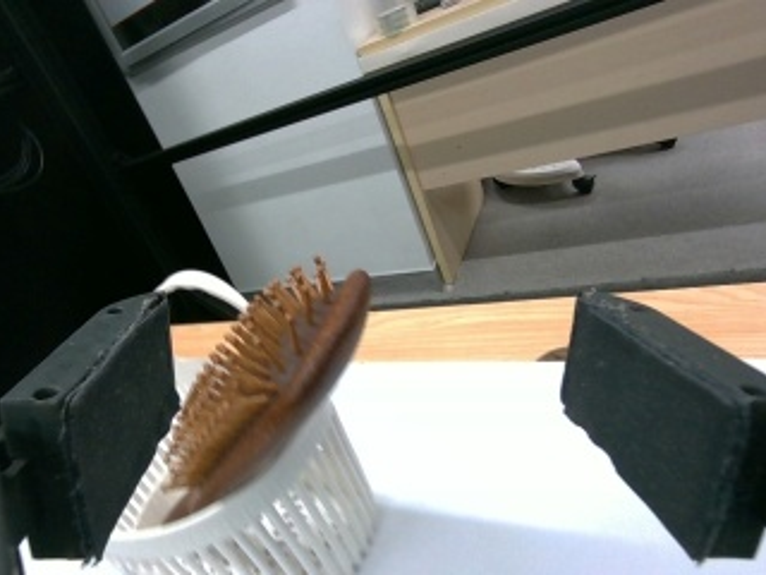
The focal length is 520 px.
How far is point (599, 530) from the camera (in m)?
0.238
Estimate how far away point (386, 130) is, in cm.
138.0
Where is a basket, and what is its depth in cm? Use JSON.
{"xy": [293, 525], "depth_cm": 23.0}
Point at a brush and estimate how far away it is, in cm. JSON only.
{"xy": [266, 377], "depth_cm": 17.6}
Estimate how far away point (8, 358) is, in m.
1.360
